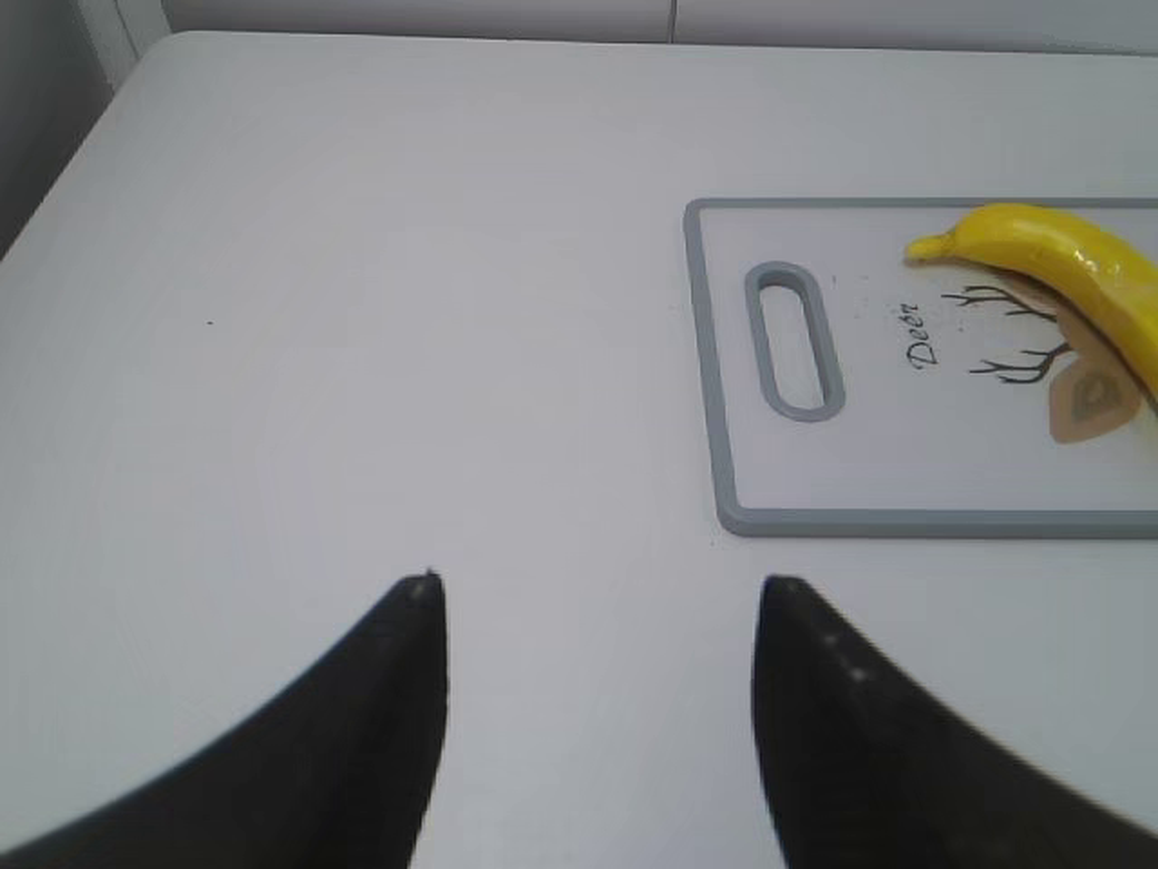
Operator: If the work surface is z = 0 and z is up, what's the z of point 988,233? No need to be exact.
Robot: 1 in.
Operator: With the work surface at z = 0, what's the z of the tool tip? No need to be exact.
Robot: 9 in.
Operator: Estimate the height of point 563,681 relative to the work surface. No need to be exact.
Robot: 0 in.
